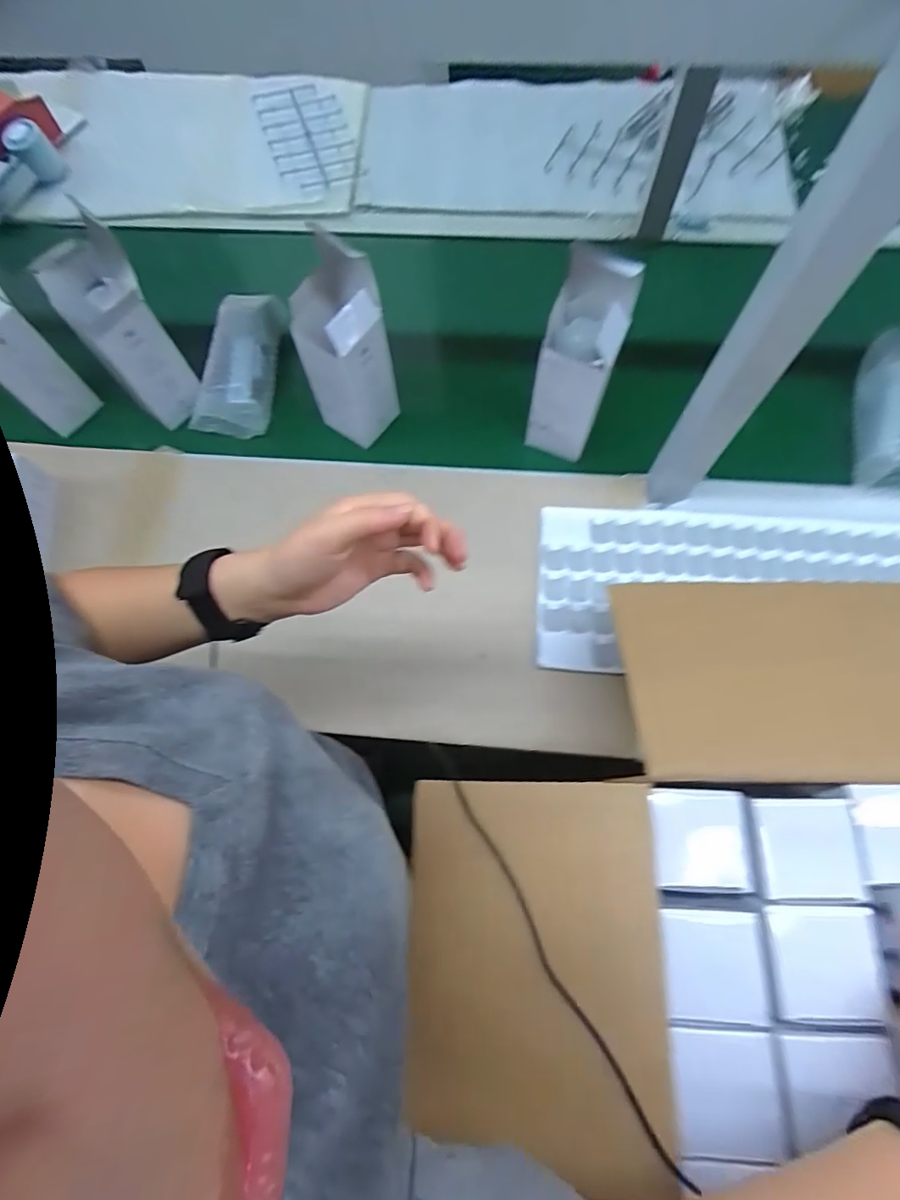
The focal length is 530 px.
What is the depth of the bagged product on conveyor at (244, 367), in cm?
71.1
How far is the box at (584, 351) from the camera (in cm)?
57.2
